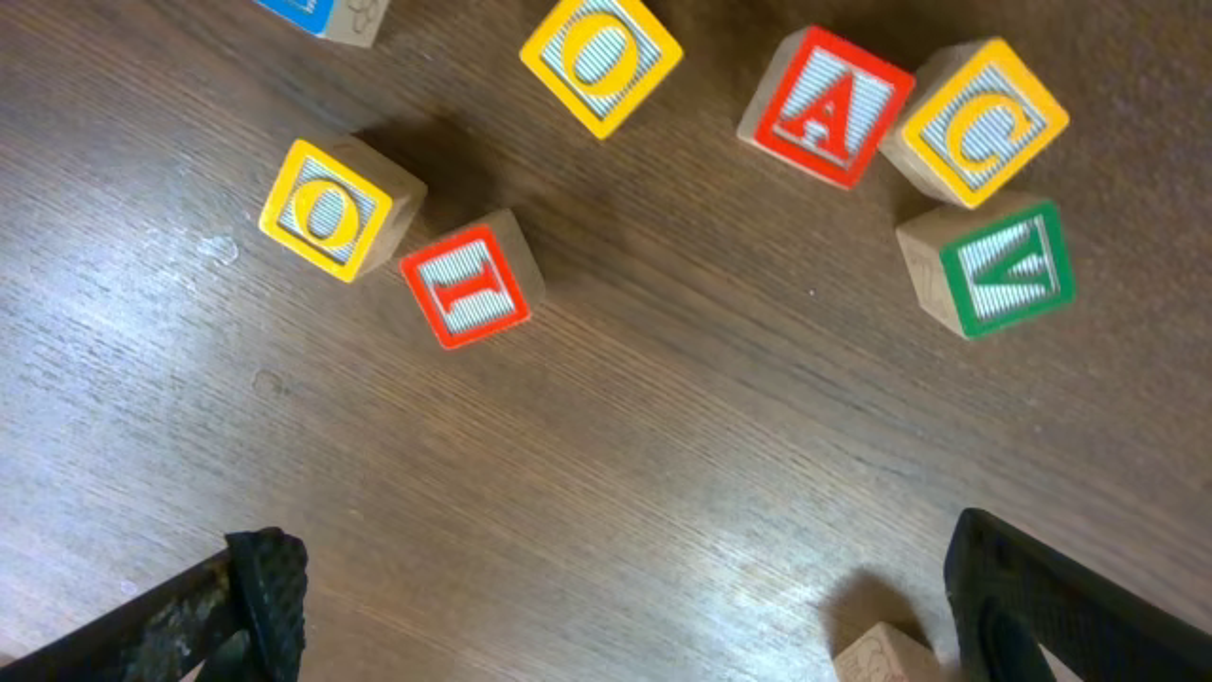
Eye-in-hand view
Query: If x-coordinates increased from the right edge toward the left edge, would the red-lettered cube at (x=474, y=275) have a higher x-coordinate than the block at (x=830, y=95)?
Result: yes
Query: If things can only be pushed leftward in the camera's view, which of the block at (x=830, y=95) or the red-lettered cube at (x=474, y=275) should be pushed to widen the gap between them?
Result: the red-lettered cube
